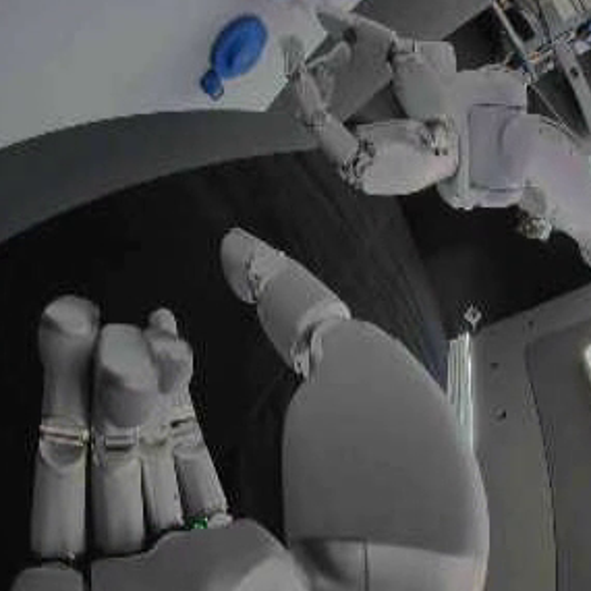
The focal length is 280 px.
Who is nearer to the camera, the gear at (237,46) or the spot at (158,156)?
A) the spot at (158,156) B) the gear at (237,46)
B
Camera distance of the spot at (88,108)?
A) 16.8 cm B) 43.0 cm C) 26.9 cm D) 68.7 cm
A
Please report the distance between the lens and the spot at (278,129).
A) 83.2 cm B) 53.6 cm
B
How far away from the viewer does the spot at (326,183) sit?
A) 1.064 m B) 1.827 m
B
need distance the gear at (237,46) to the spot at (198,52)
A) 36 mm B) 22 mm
A
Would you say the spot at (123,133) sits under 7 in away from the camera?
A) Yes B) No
B
